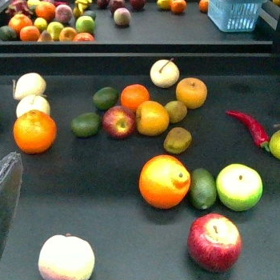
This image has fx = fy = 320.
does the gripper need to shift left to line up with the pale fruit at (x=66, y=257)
Yes.

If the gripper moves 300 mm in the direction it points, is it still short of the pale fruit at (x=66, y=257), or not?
No.

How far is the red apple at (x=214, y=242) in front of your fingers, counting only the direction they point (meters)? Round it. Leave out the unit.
0.22

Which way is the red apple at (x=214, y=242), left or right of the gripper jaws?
right

